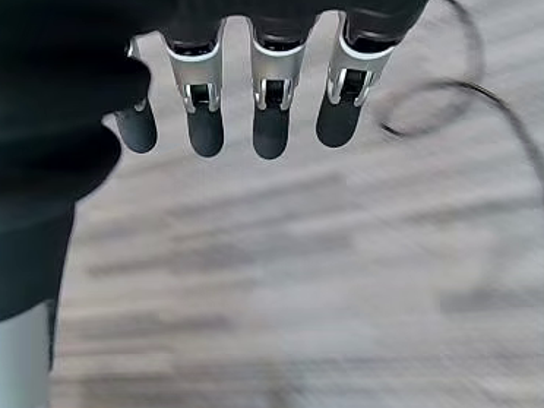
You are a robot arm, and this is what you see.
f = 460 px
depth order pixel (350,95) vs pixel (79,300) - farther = pixel (79,300)
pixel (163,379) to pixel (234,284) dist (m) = 0.203
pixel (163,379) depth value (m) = 0.722
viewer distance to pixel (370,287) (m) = 0.618
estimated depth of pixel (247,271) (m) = 0.709
